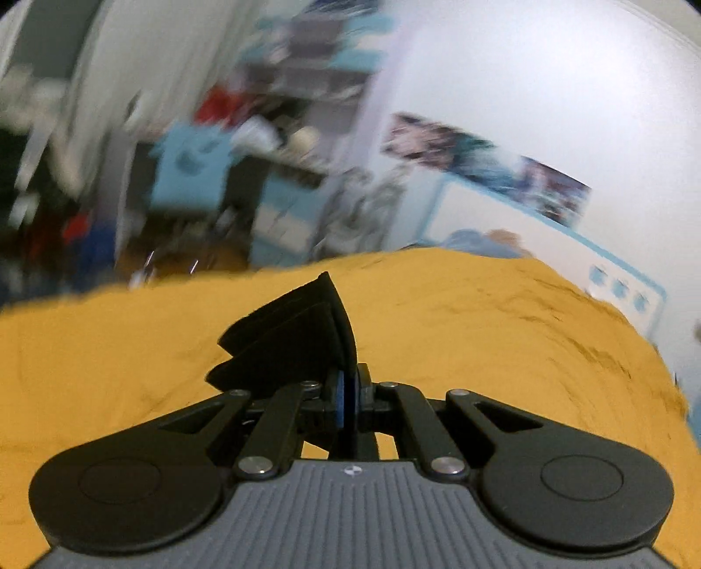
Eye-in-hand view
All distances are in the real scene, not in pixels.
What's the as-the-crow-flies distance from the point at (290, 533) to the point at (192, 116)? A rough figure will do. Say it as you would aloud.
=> Two hundred sixty-three centimetres
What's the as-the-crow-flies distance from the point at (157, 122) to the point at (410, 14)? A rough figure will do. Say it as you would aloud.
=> One hundred eighty-nine centimetres
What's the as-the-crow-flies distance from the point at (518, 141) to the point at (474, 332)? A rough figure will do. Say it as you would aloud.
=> One hundred thirty-five centimetres
